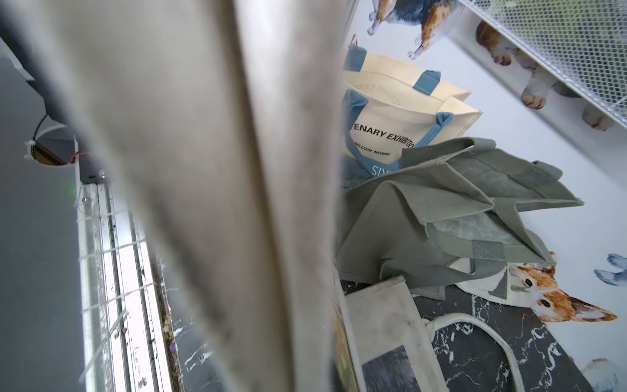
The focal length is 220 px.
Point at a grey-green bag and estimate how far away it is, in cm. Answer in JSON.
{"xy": [434, 213], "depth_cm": 27.5}
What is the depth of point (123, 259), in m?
0.358
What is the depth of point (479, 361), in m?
0.415
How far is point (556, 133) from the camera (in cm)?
43.7
